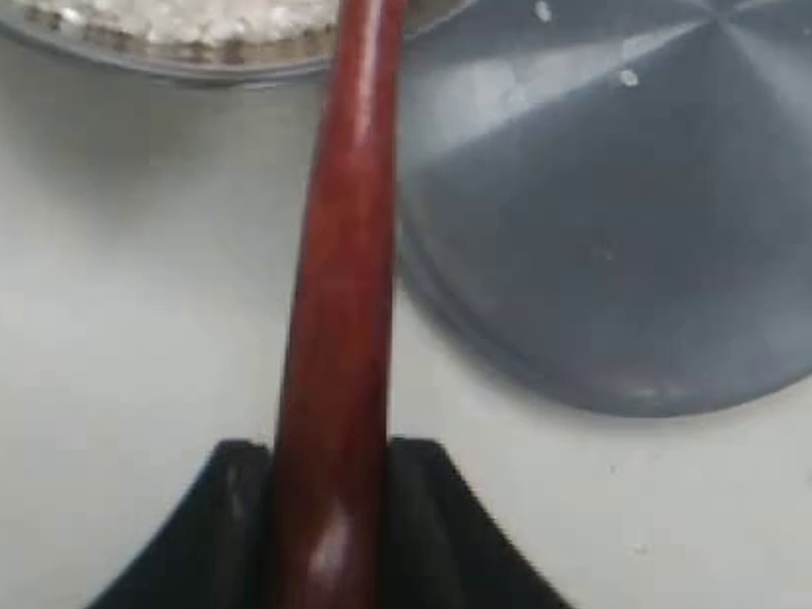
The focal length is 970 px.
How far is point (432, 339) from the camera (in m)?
0.241
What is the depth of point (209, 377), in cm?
22.1
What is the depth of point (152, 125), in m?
0.202
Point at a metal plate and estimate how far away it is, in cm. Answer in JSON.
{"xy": [682, 184], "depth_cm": 25.2}
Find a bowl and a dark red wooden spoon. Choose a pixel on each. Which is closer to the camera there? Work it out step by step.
Bowl: at (235, 64), depth ≈ 14.7 cm
Dark red wooden spoon: at (332, 414), depth ≈ 10.7 cm
Depths: 10.7 < 14.7
Closer: dark red wooden spoon
